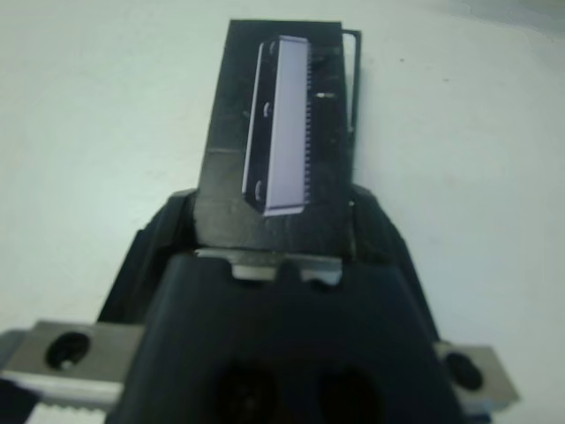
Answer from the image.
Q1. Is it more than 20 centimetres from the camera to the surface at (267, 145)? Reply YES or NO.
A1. NO

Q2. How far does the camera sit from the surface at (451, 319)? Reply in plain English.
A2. 11.3 centimetres from the camera.

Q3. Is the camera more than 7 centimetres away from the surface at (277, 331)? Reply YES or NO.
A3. NO

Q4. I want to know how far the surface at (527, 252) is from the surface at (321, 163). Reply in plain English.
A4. Estimated: 11.5 centimetres.

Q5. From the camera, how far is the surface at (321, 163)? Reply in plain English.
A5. About 9.6 centimetres.

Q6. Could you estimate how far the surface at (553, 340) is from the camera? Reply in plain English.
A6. Roughly 10.7 centimetres from the viewpoint.

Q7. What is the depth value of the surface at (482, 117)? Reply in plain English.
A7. It's roughly 15.5 centimetres from the lens.

